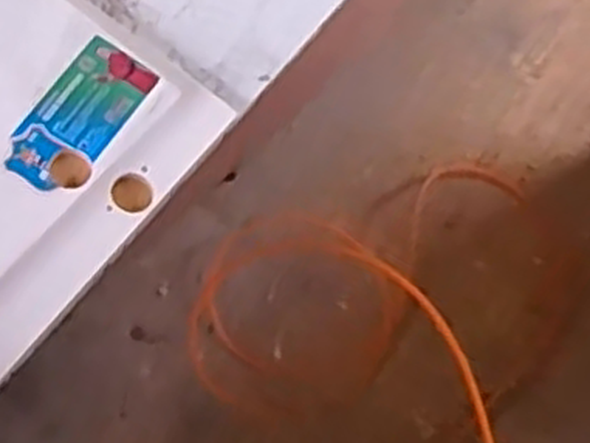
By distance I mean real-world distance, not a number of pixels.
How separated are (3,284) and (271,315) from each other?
1000 millimetres

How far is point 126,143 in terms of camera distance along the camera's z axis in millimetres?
802

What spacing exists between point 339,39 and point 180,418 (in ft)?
2.365

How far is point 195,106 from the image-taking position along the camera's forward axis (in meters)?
0.835

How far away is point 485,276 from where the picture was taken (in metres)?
1.857

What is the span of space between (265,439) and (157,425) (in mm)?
192

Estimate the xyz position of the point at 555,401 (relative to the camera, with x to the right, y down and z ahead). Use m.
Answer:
(0.429, 0.316, 1.780)

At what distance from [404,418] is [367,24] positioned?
2.250 ft

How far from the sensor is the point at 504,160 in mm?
1969

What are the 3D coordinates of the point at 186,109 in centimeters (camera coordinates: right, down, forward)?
(-9.8, -10.0, 83.2)

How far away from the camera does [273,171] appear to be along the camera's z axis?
176.4cm

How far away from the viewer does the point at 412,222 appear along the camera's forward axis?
6.003 feet

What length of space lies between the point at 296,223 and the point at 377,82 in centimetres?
34.8

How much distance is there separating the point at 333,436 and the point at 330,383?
91 mm

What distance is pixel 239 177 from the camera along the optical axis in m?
1.733

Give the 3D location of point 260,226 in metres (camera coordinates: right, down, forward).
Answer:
(-0.068, 0.010, 1.707)

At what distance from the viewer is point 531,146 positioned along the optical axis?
2.003 meters

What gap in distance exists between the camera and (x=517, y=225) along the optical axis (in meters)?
1.922

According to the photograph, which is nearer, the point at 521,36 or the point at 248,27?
the point at 248,27
